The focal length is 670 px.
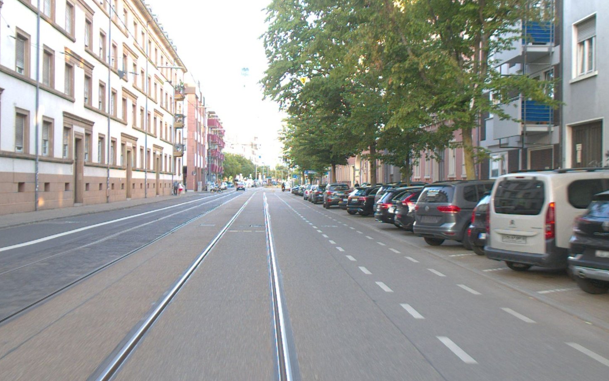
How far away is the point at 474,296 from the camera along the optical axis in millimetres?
9644

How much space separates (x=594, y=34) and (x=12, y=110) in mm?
22233

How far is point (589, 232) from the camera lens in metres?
9.56

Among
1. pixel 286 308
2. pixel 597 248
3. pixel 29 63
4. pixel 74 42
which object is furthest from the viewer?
pixel 74 42

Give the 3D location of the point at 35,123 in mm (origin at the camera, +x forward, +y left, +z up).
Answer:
(30072, 12178, 2905)

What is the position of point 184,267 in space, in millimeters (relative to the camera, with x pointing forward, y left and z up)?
(11716, 2099, -1269)

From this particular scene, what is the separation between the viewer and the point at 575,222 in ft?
34.1

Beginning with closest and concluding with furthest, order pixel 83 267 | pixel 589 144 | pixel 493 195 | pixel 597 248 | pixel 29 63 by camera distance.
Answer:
1. pixel 597 248
2. pixel 83 267
3. pixel 493 195
4. pixel 589 144
5. pixel 29 63

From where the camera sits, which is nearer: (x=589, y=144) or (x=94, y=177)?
(x=589, y=144)

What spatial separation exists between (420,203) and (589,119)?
902cm

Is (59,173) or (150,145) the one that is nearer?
(59,173)

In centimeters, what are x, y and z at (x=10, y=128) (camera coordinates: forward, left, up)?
(2705, 1200, 240)

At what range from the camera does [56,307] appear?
781 cm

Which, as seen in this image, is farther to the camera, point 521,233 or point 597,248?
point 521,233

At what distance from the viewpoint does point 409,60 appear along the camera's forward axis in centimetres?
1875

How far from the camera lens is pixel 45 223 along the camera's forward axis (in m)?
23.1

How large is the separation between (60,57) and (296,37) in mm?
13136

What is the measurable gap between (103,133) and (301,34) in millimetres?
15438

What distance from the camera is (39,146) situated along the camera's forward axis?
30389 millimetres

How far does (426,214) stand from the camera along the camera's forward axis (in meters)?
17.2

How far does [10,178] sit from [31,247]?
13.6 metres

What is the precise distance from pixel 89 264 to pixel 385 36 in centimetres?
1157

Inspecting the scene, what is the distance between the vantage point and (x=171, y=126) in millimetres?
74956
